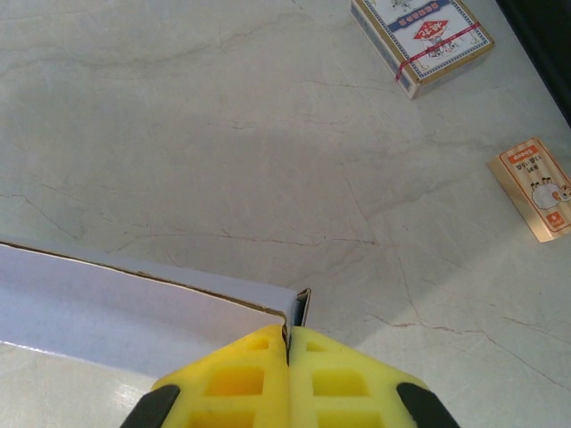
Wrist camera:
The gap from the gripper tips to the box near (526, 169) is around 20 cm.
